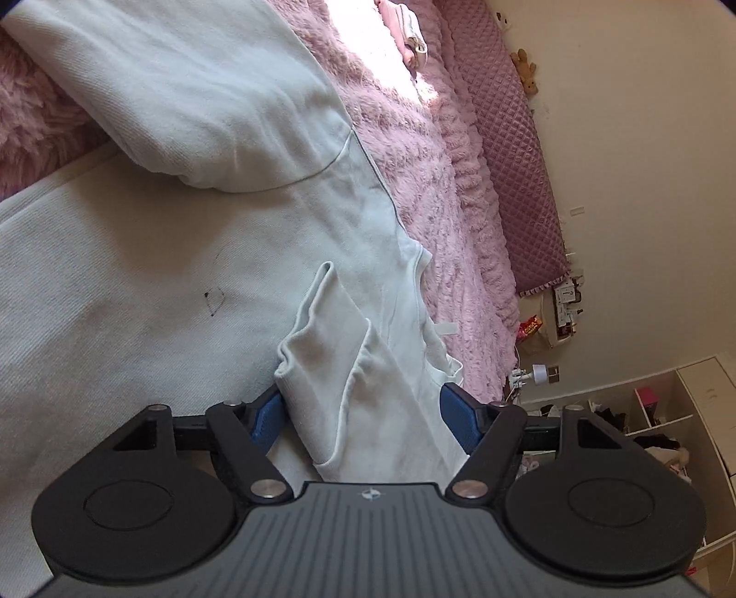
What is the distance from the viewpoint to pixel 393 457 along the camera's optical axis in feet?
0.769

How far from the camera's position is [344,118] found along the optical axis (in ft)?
0.833

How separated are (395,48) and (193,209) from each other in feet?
3.101

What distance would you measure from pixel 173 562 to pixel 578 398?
3123mm

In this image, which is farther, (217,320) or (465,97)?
(465,97)

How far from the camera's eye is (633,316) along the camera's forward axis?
6.640 feet

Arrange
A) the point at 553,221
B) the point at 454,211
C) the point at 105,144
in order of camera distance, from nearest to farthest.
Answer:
1. the point at 105,144
2. the point at 454,211
3. the point at 553,221

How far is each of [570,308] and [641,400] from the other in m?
1.232

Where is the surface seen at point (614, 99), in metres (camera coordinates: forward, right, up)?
(1.431, 1.537, 1.302)

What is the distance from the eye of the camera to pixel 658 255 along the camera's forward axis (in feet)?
5.784

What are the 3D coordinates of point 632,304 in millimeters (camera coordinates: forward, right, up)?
(1986, 1947, 20)

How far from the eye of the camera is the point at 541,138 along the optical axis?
172.3 centimetres

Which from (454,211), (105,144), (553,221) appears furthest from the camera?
(553,221)

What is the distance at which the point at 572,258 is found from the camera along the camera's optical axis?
6.565 feet

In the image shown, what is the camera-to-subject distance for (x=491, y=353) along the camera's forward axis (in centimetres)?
113.5

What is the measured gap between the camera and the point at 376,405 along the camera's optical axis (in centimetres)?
22.6

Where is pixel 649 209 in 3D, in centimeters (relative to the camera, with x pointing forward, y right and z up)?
(165.7, 188.6, 65.8)

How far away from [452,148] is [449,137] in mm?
48

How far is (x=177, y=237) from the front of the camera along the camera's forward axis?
108 mm

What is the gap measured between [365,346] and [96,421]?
6.48 inches

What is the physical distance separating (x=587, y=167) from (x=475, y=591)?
7.692ft

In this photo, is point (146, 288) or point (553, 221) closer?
point (146, 288)

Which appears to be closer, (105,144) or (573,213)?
(105,144)
